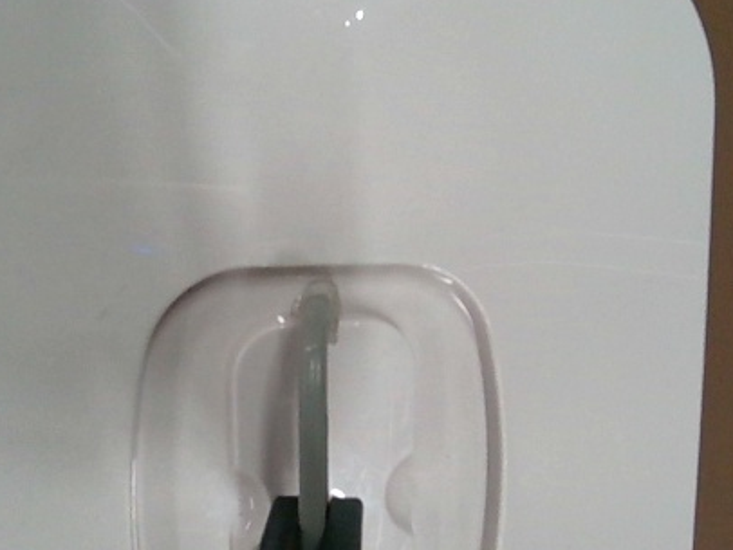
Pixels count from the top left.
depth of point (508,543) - 7.5 inches
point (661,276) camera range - 7.7 inches
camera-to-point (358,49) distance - 6.8 inches
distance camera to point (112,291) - 6.6 inches
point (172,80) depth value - 6.5 inches
